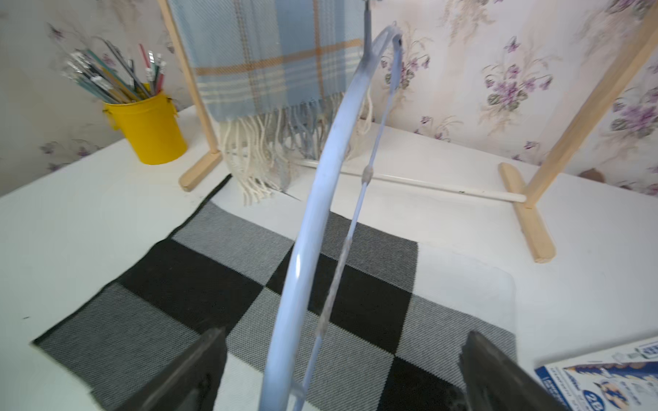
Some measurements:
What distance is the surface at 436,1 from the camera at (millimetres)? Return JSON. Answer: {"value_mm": 472}
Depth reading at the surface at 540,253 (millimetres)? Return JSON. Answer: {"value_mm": 344}
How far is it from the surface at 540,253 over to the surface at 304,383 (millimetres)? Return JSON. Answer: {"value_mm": 360}
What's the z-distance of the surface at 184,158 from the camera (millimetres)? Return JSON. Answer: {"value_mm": 515}
